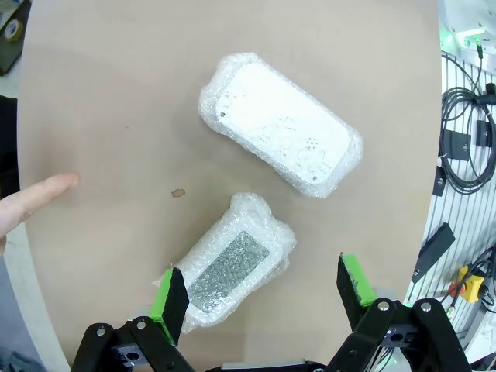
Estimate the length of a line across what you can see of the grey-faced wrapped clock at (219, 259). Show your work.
True span: about 8.3 cm
Edges: (200, 239), (249, 293)
Span in the image = sqrt((249 - 200)^2 + (293 - 239)^2) = 73 px
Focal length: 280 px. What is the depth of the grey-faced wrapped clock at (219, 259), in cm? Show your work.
Distance from the camera = focal length * true span / span in the image = 280 * 8.3 / 73 = 31.8 cm
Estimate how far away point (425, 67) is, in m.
0.309
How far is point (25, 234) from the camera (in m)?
1.229
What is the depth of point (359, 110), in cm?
31.8
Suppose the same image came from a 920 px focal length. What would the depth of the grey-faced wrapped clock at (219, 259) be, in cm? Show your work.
Distance from the camera = focal length * true span / span in the image = 920 * 8.3 / 73 = 104.6 cm
